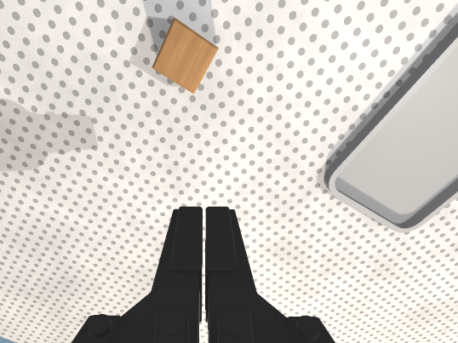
Question: Ignoring left-right and up-down, how far ahead of the fingers along the gripper's axis is the tray at (416, 140) (centimeters)? Just the number.
Answer: 12.4

Question: Ignoring left-right and up-down, how far ahead of the fingers along the gripper's axis is the spot at (28, 0) (centimeters)? Just the number.
Answer: 12.9

Question: Ignoring left-right and up-down, how far ahead of the fingers along the gripper's axis is the cube at (184, 56) (centimeters)? Just the number.
Answer: 9.9

Question: Ignoring left-right and up-down, how far ahead of the fingers along the gripper's axis is the spot at (319, 59) (centimeters)? Just the number.
Answer: 12.8

Question: Relative to my fingertips, how far to the side is the cube at (184, 56) (centimeters)? Just the number. Use signs: + is right.
Answer: -1.2

